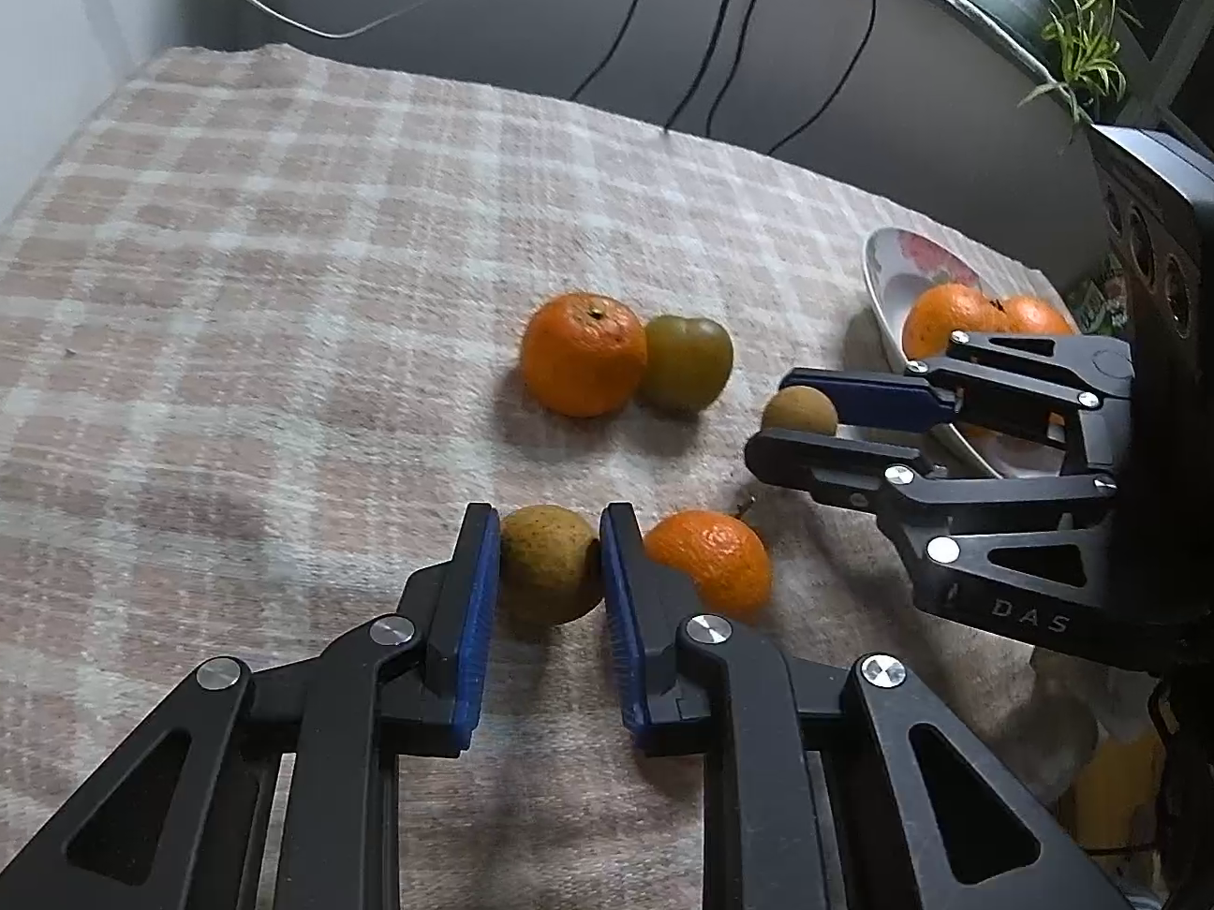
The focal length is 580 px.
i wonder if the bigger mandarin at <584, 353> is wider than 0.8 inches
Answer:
Yes
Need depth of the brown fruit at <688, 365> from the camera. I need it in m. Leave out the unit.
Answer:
0.180
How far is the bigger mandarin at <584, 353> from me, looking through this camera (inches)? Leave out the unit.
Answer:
6.4
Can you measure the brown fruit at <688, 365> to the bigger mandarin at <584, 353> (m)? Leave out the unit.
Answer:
0.038
